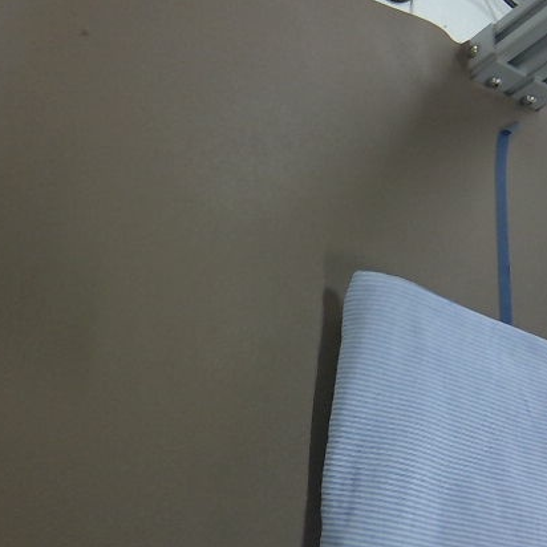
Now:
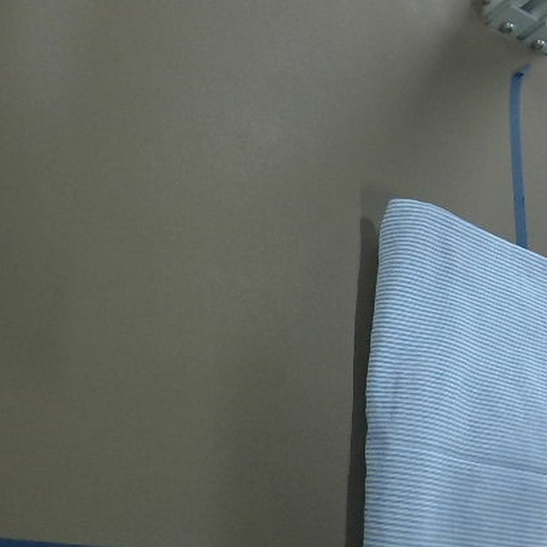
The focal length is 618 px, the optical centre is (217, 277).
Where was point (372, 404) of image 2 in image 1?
[325, 505]
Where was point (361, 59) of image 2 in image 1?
[331, 116]
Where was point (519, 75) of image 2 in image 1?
[506, 132]
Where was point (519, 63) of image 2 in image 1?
[507, 119]
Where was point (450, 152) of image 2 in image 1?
[427, 216]
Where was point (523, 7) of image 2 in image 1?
[511, 62]
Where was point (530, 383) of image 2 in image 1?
[509, 475]
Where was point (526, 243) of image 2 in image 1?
[510, 317]
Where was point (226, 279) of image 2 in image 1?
[164, 362]
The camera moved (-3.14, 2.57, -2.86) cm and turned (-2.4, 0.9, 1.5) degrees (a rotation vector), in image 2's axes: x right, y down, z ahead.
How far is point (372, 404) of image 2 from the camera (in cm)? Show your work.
Same point in image 1: (325, 505)
Lens distortion: small
Corrected for the turn = (325, 505) rotated by (2.4, -0.9, -1.5) degrees = (319, 473)
Parallax in y = 473 - 404 = 69 px
Pixels from centre = 473 - 277 = 196 px
Depth = (focal length · move down - pixels from centre · move ahead) / parallax = (618 · 2.57 - 196 · (-2.86)) / 69 = (1588.26 - (-560.56)) / 69 = 2148.82 / 69 = 31.1 cm
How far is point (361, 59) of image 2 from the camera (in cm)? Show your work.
Same point in image 1: (331, 116)
Lens distortion: small
Corrected for the turn = (331, 116) rotated by (2.4, -0.9, -1.5) degrees = (318, 86)
Parallax in x = 318 - 361 = -43 px
Pixels from centre = 318 - 217 = 101 px
Depth = (focal length · move right - pixels from centre · move ahead) / parallax = (618 · (-3.14) - 101 · (-2.86)) / (-43) = (-1940.52 - (-288.86)) / (-43) = -1651.66 / (-43) = 38.4 cm
